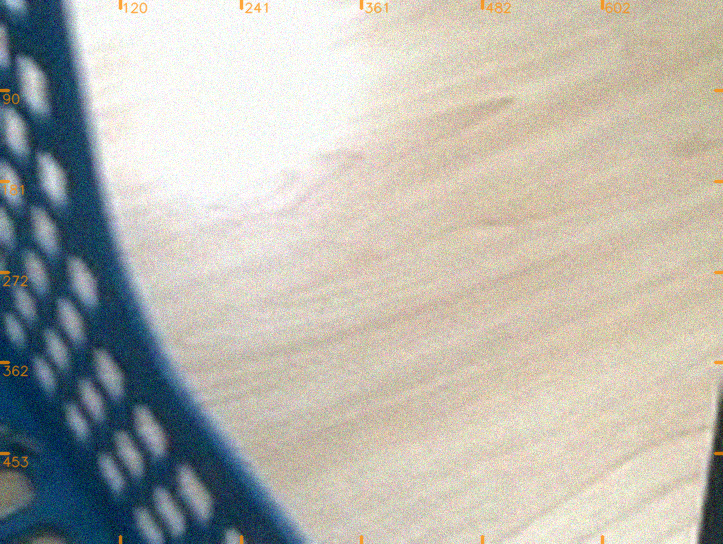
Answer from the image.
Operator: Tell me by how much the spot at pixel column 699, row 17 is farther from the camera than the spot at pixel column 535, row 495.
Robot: I'd say 20 cm.
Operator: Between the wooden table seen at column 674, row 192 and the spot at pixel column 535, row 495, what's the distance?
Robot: roughly 15 cm
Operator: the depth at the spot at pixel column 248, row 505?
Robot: Around 19 cm.
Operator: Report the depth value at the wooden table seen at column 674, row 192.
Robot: 41 cm, roughly.
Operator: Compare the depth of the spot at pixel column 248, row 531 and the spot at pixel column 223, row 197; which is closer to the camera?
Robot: Going with the spot at pixel column 248, row 531.
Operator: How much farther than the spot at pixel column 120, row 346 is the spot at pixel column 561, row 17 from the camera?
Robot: The spot at pixel column 561, row 17 is farther by 27 cm.
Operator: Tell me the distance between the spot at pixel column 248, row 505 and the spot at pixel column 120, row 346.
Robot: Best guess: 5 cm.
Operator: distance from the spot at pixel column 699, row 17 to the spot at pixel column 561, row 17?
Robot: Around 6 cm, point to point.
